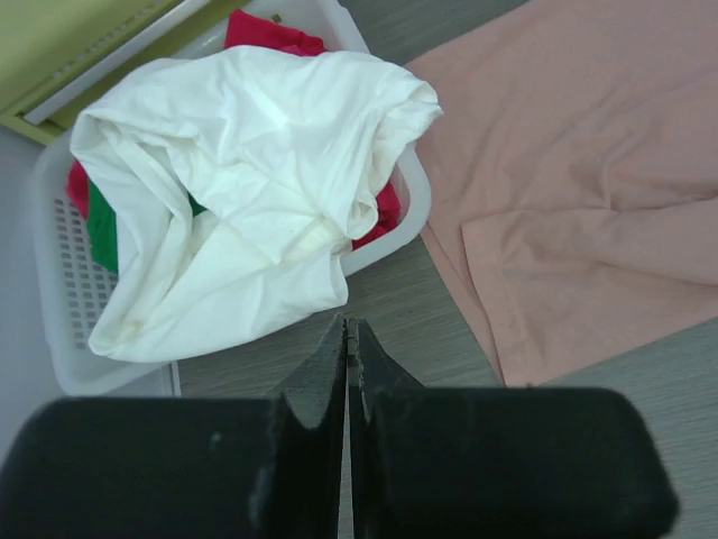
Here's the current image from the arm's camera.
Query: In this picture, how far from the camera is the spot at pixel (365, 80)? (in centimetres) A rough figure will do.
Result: 30
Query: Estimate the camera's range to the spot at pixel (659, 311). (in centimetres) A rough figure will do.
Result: 32
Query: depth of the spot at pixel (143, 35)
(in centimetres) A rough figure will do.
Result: 37
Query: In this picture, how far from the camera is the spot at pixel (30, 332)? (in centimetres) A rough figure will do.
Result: 39
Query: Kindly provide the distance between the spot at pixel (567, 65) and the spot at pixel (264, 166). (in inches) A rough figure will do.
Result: 11
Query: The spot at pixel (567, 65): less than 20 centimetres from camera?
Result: no
